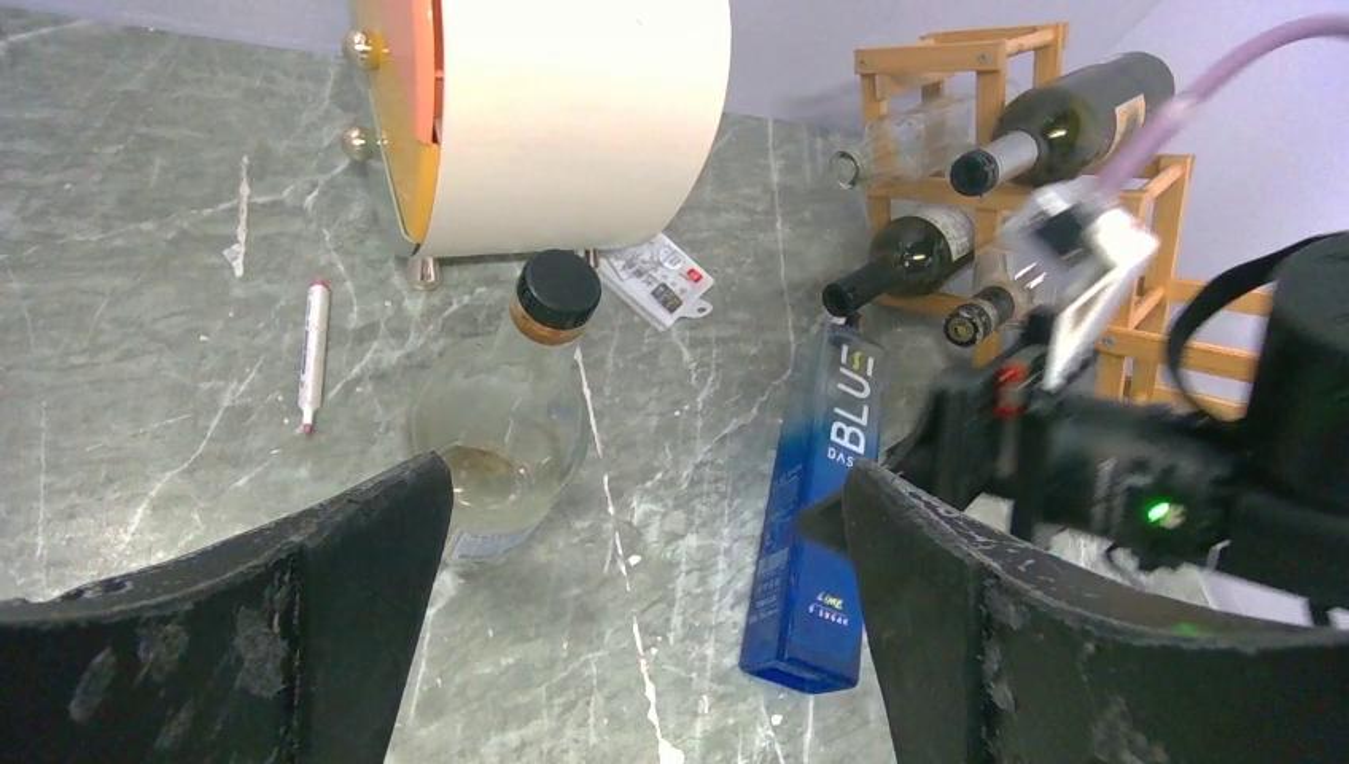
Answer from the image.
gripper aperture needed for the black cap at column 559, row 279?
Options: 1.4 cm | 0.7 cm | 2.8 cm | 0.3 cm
2.8 cm

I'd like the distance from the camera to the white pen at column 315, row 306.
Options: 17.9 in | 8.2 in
17.9 in

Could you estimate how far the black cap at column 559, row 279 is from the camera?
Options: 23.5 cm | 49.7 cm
23.5 cm

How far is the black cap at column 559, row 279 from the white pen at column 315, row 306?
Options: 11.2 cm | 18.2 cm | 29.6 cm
29.6 cm

